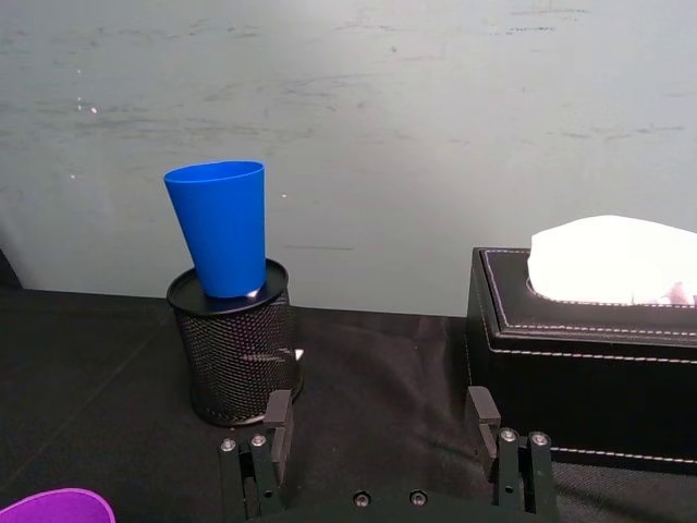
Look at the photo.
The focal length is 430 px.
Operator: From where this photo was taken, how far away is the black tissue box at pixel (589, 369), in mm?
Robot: 239 millimetres from the camera.
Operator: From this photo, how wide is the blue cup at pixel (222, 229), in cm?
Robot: Something like 5.1 centimetres.
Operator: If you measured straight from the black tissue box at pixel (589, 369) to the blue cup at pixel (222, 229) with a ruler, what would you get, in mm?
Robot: It's about 228 millimetres.
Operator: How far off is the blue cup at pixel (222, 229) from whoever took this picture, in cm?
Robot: Looks like 26.1 centimetres.
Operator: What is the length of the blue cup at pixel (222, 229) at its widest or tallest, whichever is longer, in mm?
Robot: around 95 millimetres
